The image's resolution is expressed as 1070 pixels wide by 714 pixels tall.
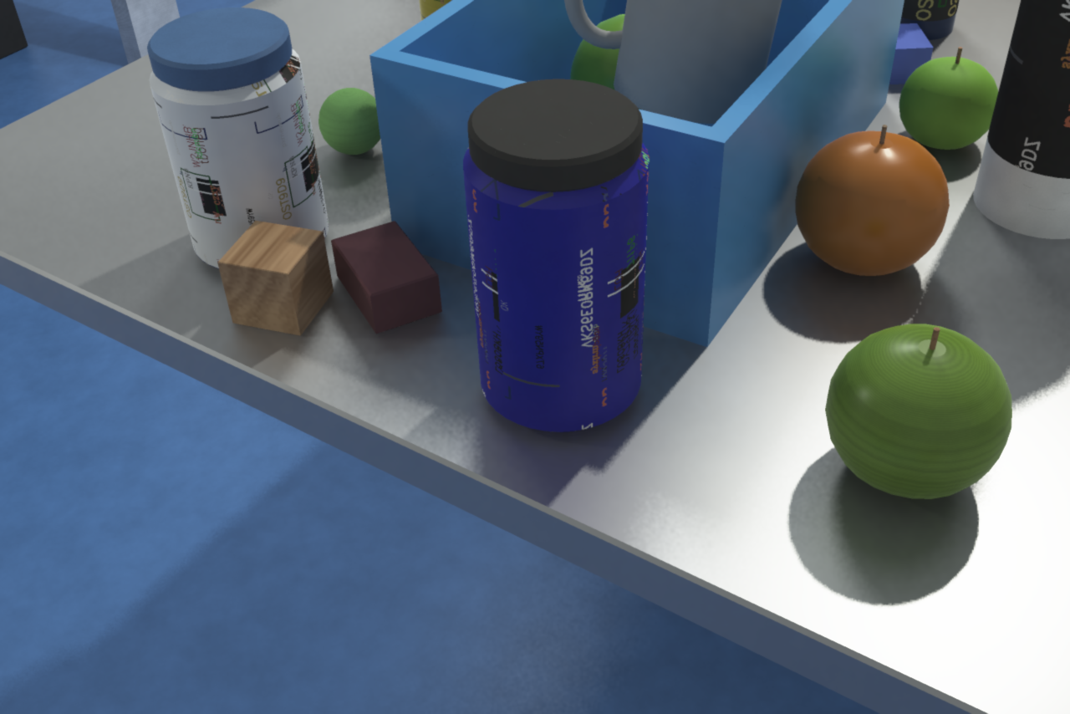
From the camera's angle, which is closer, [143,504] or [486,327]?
[486,327]

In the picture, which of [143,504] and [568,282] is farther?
[143,504]

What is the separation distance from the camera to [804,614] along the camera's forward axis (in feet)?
1.544

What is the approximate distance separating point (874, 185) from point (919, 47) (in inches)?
10.16

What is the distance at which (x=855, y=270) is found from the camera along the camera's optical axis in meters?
0.624

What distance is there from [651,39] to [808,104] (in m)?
0.092

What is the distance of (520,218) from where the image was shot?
0.475 m

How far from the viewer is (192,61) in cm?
58.3

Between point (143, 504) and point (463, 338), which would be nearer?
point (463, 338)

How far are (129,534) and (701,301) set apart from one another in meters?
1.230

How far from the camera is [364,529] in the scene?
1592mm

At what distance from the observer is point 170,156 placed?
0.629 meters

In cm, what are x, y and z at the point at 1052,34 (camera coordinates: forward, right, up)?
(60.3, 26.9, 16.8)

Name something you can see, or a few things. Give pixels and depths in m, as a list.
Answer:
- ball (349,121): 0.736 m
- block (277,277): 0.597 m

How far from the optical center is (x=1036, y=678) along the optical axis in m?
0.444

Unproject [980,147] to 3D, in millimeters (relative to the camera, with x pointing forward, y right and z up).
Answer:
(748, 287, 135)

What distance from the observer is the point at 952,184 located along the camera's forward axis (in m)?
0.715

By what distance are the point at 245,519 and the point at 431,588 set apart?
0.297 m
